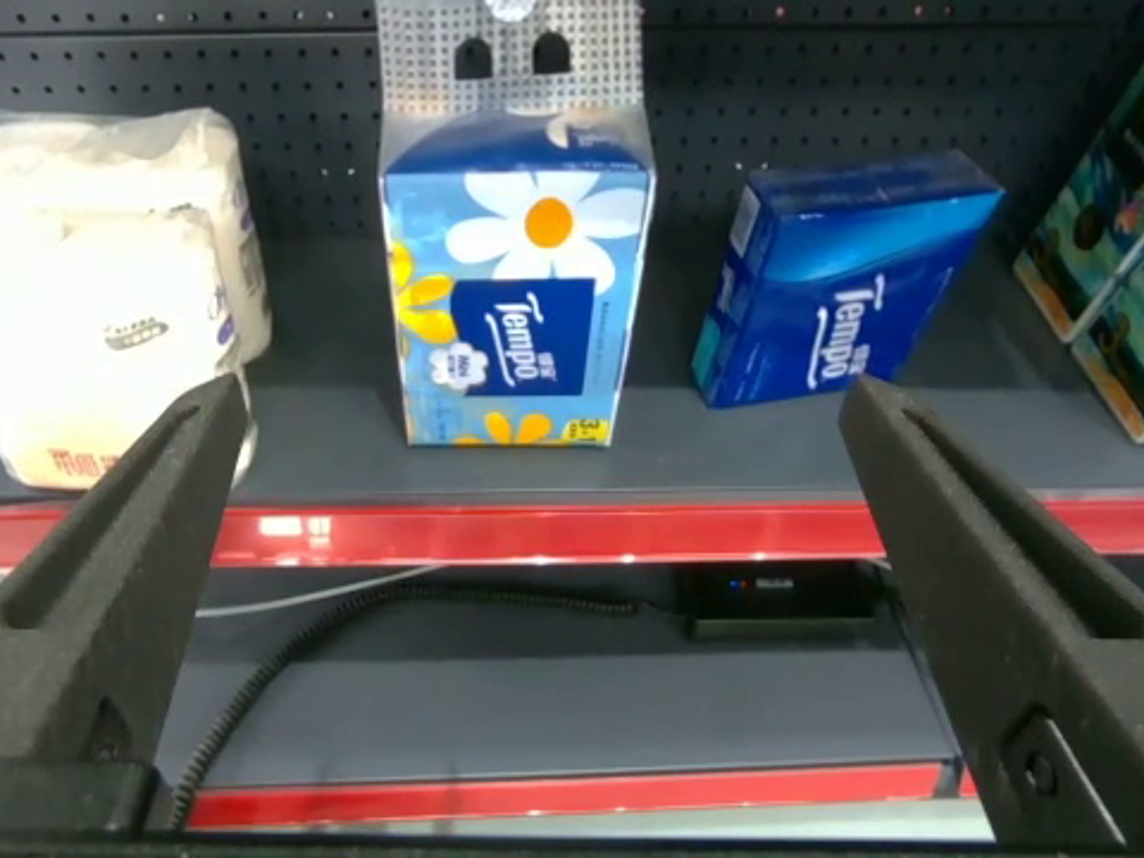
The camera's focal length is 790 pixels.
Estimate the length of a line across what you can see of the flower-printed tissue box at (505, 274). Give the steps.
Actual size ≈ 13.2 cm
Endpoints: (392, 274), (639, 274)
Apparent size = 639 − 392 = 247 px
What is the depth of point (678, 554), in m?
0.50
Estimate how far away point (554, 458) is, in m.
0.51
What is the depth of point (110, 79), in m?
0.58
